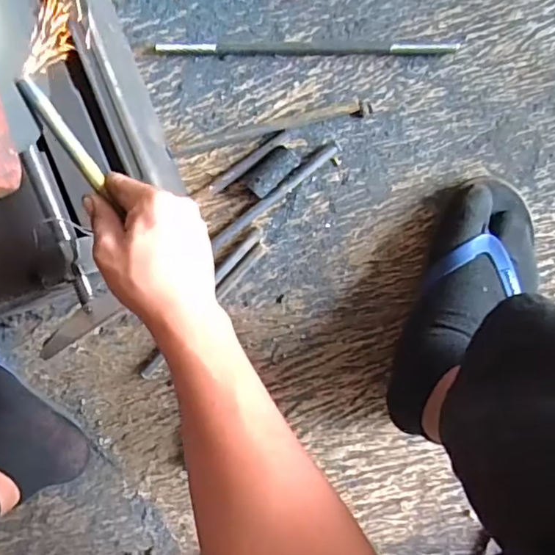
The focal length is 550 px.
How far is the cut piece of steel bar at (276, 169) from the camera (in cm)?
56.1
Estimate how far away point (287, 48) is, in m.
0.552
